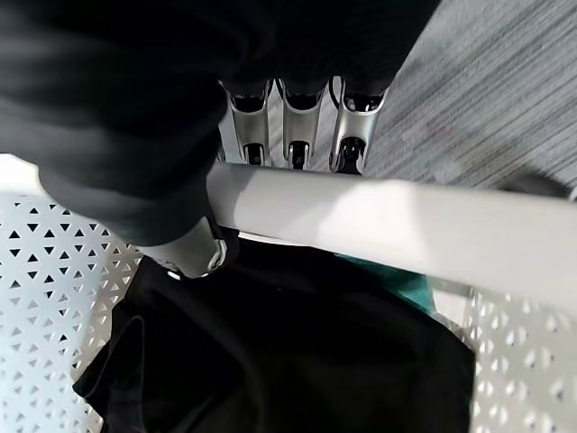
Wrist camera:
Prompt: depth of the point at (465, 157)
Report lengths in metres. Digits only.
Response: 0.568

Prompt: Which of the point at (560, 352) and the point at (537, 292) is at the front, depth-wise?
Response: point at (537, 292)

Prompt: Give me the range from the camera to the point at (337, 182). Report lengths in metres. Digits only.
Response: 0.086

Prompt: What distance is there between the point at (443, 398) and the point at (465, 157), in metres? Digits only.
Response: 0.581

